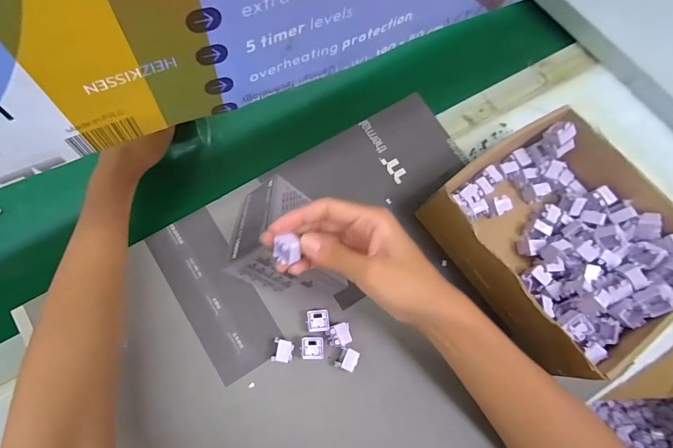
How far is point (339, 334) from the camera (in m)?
0.339
